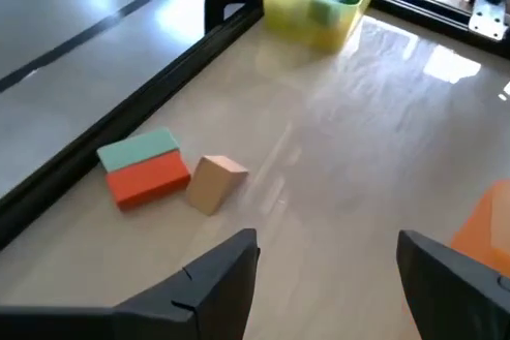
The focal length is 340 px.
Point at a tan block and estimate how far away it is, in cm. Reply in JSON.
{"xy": [219, 174], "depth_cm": 27.2}
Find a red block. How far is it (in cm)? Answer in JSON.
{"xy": [142, 182], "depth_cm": 26.7}
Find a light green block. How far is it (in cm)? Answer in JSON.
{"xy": [144, 146], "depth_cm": 28.9}
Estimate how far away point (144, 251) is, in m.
0.251
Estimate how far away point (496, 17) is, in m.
0.548
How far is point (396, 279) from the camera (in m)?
0.270
